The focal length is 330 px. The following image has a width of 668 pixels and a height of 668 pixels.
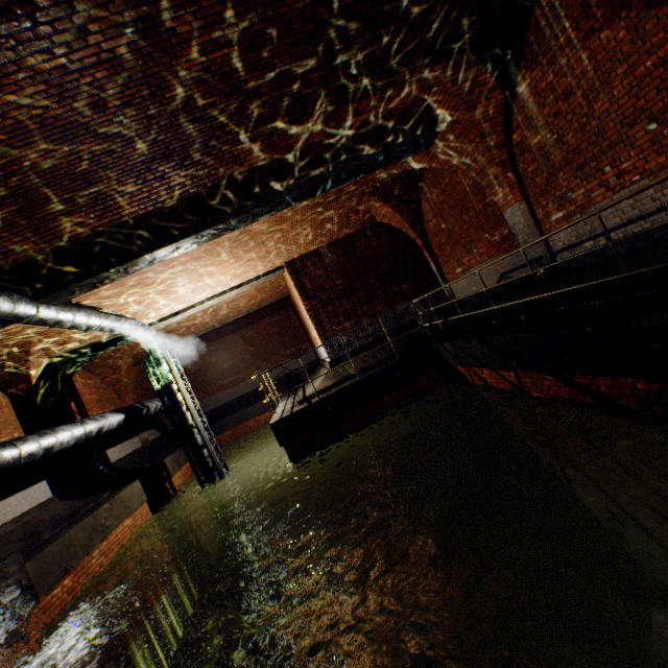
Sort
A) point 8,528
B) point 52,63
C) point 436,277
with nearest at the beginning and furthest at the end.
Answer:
point 52,63, point 8,528, point 436,277

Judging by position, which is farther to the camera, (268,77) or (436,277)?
(436,277)

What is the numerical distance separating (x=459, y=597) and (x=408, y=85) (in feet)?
34.0

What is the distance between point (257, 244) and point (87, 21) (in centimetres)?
695

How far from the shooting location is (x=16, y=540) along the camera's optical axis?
25.9 ft

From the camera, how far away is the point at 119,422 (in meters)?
10.3

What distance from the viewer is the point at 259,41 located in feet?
12.6

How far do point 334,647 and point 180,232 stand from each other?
9533mm

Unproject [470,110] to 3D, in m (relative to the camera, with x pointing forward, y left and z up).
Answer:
(6.49, -2.65, 4.35)

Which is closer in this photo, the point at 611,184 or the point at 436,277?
the point at 611,184

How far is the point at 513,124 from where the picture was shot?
6.68m

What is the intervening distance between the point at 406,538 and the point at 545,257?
7.79 m

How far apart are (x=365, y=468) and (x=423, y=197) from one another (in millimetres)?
8573

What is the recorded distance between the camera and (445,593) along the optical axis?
24.9 feet

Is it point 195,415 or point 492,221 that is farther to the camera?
point 195,415

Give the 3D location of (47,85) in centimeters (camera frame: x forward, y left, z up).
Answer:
(323, 277, 241)

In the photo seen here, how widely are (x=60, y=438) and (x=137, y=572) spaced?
4108 mm

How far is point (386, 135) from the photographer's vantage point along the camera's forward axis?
263 inches

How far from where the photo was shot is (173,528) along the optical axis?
11062 mm

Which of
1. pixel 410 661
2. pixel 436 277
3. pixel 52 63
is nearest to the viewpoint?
pixel 52 63

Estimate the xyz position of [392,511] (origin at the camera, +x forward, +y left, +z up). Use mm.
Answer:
(9148, -1615, -4874)

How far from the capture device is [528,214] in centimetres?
725

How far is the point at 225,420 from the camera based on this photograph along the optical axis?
18453mm
